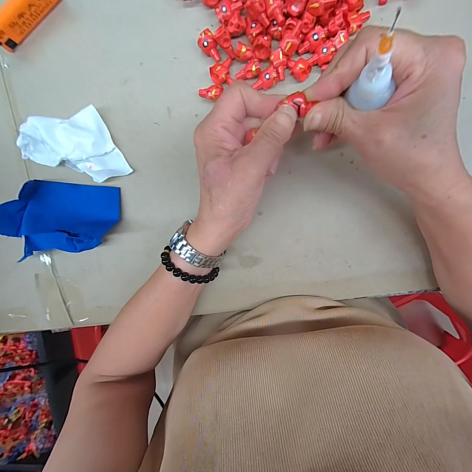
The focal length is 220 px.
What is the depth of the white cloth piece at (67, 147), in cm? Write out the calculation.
Edge pixels: (19, 128), (132, 171)
True size ≈ 12.7 cm
Size in pixels = √((132 - 19)² + (171 - 128)²) = 121 px
Depth = focal length · true size / size in pixels = 220 · 12.7 / 121 = 23.1 cm
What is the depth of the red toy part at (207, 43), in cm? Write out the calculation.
Edge pixels: (203, 29), (218, 62)
True size ≈ 3.6 cm
Size in pixels = √((218 - 203)² + (62 - 29)²) = 36 px
Depth = focal length · true size / size in pixels = 220 · 3.6 / 36 = 22.0 cm
